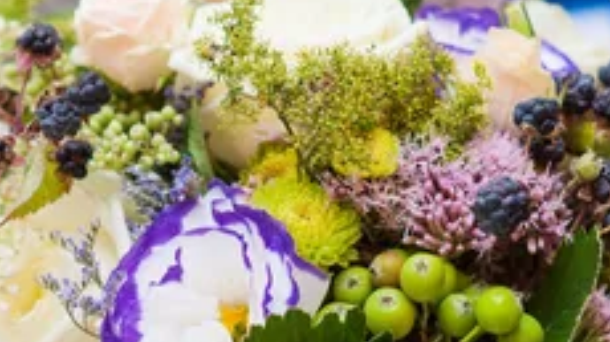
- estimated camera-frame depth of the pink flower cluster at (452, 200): 75.6 cm.
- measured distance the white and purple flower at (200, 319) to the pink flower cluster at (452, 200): 6.8 cm.
